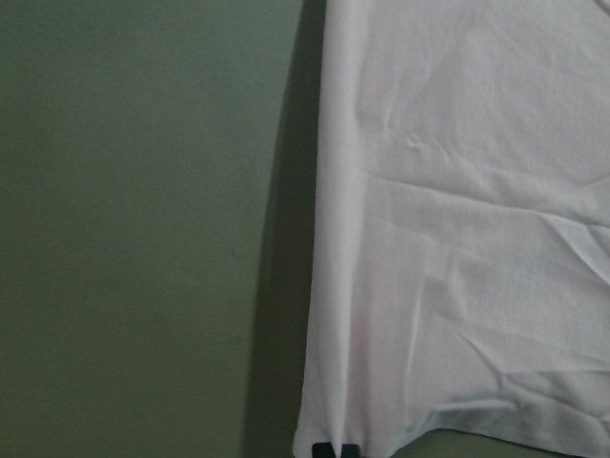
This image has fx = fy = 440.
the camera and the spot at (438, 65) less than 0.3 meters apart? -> yes
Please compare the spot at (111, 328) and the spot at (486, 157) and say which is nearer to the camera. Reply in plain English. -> Between the spot at (111, 328) and the spot at (486, 157), the one that comes first in depth is the spot at (111, 328).
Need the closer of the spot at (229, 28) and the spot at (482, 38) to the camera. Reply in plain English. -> Of the spot at (482, 38) and the spot at (229, 28), the one nearer the lens is the spot at (229, 28).
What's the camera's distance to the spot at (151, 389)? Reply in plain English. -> The spot at (151, 389) appears at a camera distance of 0.165 meters.
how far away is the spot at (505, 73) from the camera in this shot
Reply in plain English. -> The range from the camera to the spot at (505, 73) is 0.210 meters.
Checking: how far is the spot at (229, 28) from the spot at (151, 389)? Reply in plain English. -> In the real scene, the spot at (229, 28) and the spot at (151, 389) are separated by 0.144 meters, point to point.
